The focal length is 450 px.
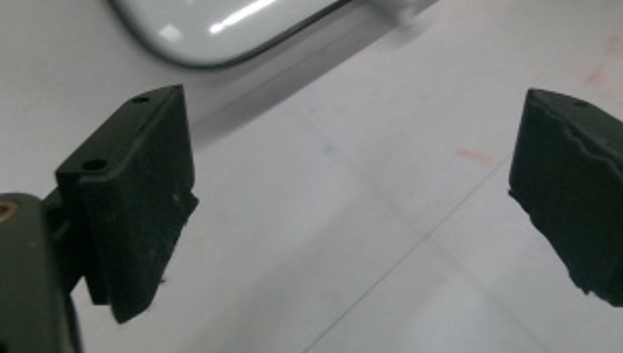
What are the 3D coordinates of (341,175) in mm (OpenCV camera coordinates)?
(12, -1, 172)

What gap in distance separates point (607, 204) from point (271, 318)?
10.2 cm

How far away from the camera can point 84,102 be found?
188mm

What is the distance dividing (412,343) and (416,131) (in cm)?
8.3

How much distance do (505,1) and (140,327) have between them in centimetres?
22.5

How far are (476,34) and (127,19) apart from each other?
157mm

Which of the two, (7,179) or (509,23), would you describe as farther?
(509,23)

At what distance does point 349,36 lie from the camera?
0.212 metres

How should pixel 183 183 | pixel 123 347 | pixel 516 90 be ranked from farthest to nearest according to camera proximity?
1. pixel 516 90
2. pixel 123 347
3. pixel 183 183

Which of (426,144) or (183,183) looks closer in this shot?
(183,183)

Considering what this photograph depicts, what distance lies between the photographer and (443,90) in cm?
19.6

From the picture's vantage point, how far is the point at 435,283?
0.495 ft

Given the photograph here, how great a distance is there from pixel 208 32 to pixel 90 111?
65 millimetres

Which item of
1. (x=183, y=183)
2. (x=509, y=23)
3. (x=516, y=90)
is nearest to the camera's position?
(x=183, y=183)

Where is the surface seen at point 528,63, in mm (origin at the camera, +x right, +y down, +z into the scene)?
(102, -53, 205)

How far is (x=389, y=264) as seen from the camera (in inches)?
6.07

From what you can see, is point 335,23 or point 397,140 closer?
point 397,140

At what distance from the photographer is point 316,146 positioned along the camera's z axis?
17.9 centimetres

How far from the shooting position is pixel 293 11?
0.567ft

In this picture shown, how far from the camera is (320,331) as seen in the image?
14.3 centimetres

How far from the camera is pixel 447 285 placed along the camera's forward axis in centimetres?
15.1

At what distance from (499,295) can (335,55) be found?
12.2cm

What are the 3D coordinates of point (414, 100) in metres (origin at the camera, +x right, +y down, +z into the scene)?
(0.044, -0.033, 0.192)
